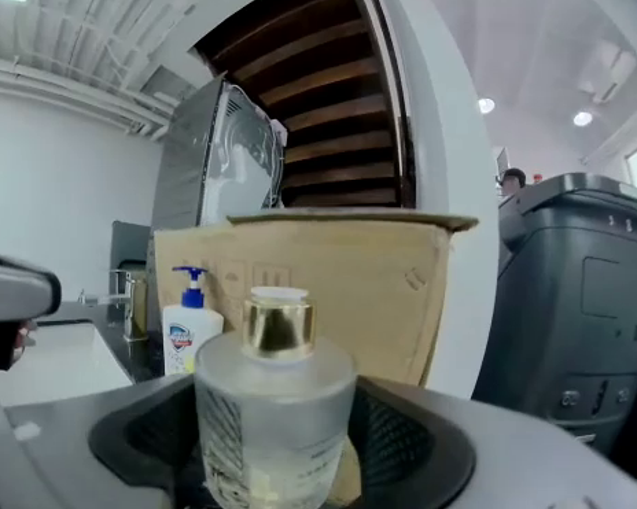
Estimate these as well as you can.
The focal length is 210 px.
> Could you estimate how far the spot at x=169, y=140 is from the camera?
0.91 metres
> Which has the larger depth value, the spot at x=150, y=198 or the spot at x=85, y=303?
the spot at x=150, y=198
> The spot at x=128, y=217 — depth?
1.75 metres
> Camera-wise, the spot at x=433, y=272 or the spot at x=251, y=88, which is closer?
the spot at x=433, y=272
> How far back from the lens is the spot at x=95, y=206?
1.40 metres
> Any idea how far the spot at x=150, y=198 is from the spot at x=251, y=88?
1.73 metres
